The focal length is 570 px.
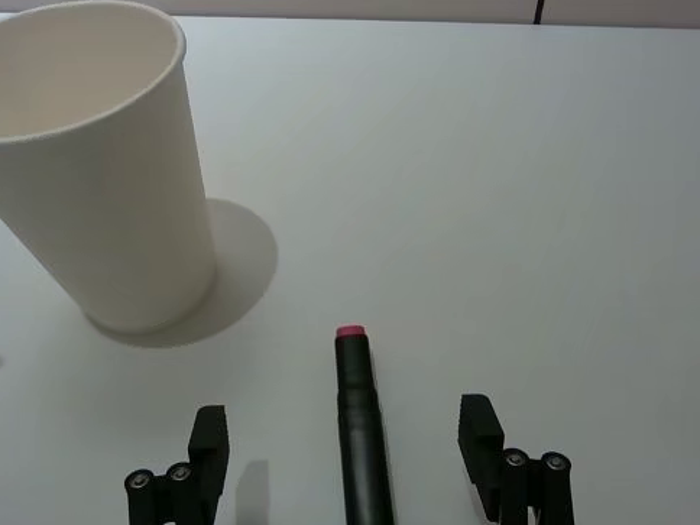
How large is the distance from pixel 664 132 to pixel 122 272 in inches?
11.52

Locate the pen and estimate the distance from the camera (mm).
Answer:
(360, 440), 196 mm

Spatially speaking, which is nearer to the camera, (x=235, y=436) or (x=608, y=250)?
(x=235, y=436)

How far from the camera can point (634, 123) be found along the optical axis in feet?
1.069

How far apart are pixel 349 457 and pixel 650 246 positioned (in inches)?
6.81

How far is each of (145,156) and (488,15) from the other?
31.7cm

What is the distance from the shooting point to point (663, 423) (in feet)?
0.696

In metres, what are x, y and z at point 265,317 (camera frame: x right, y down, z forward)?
(-0.037, 0.024, 0.250)

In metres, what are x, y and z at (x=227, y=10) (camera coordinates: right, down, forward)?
(-0.096, -0.197, 0.437)

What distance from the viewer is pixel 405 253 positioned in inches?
10.65

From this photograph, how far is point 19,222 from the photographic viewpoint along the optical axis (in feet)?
0.599

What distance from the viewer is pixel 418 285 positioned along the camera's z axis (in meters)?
0.258

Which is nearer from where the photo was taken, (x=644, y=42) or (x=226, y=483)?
(x=226, y=483)

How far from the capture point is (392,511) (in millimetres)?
187

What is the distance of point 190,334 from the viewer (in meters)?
0.244

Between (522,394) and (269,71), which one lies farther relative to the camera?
(269,71)

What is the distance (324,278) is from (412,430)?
0.268 feet

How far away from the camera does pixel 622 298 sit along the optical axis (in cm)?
24.9
